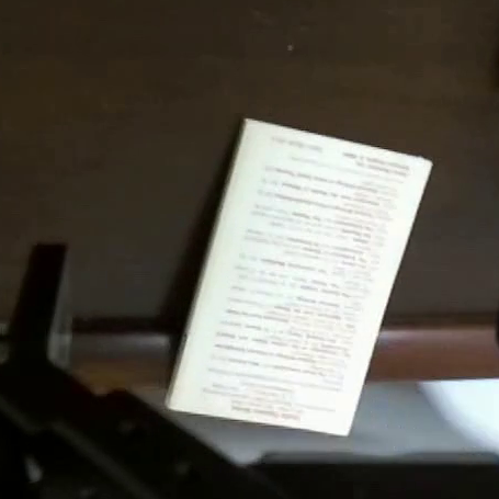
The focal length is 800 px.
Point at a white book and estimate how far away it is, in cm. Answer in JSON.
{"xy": [322, 197], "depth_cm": 48.9}
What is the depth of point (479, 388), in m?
0.688
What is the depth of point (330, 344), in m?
0.511
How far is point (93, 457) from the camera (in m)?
0.087
